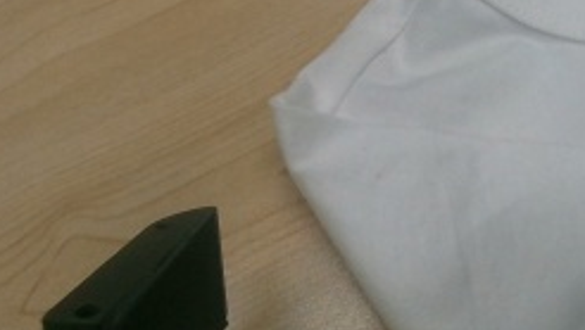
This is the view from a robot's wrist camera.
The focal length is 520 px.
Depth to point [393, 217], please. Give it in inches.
4.9 inches

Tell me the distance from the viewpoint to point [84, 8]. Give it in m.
0.165 meters

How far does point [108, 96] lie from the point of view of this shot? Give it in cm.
15.1 centimeters

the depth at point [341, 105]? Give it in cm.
13.9 centimeters

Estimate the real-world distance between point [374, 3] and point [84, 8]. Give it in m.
0.085 meters

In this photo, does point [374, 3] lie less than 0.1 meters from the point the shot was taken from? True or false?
False

